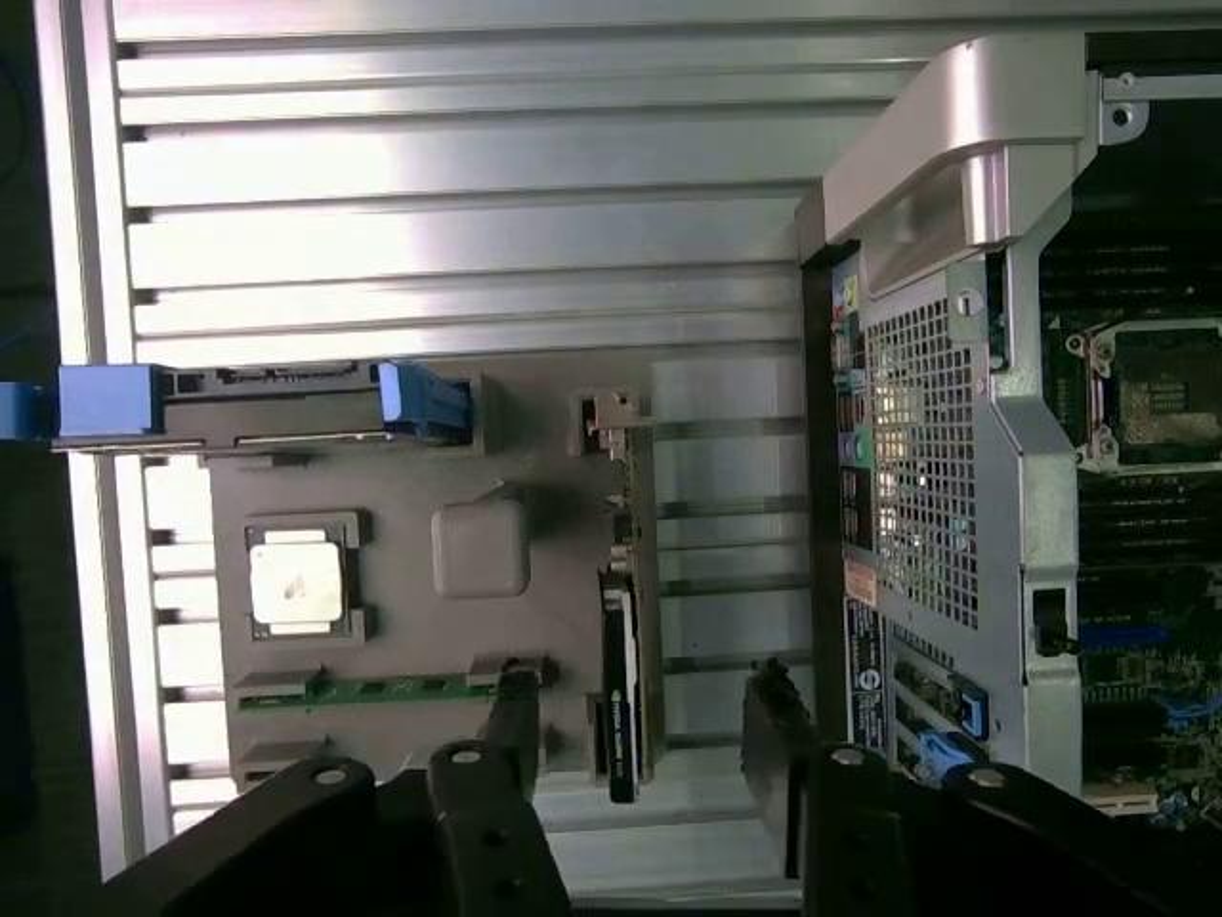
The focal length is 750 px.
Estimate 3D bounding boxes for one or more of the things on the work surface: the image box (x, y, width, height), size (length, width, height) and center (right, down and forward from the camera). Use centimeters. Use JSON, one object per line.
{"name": "silver computer case", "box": [798, 32, 306, 761], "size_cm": [23.2, 4.7, 16.8], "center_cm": [11.6, -0.4, 29.8]}

